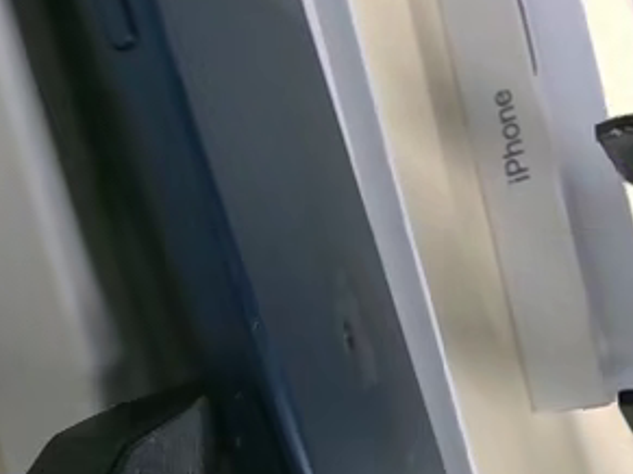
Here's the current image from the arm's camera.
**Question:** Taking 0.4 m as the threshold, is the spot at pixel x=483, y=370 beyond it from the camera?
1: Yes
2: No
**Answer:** 2: No

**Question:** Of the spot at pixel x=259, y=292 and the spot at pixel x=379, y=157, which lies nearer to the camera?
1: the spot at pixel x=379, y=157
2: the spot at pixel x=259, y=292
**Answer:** 2: the spot at pixel x=259, y=292

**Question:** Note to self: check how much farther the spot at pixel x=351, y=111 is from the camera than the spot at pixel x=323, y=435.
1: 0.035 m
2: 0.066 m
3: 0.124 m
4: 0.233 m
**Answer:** 3: 0.124 m

